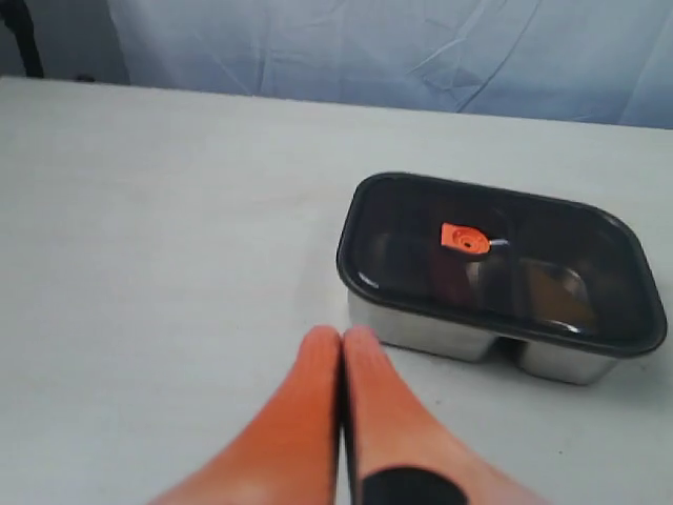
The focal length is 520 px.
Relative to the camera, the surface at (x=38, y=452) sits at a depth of 31.2 centimeters.
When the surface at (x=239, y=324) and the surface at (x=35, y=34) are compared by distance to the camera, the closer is the surface at (x=239, y=324).
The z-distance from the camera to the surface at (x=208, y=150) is 56.7 centimeters.
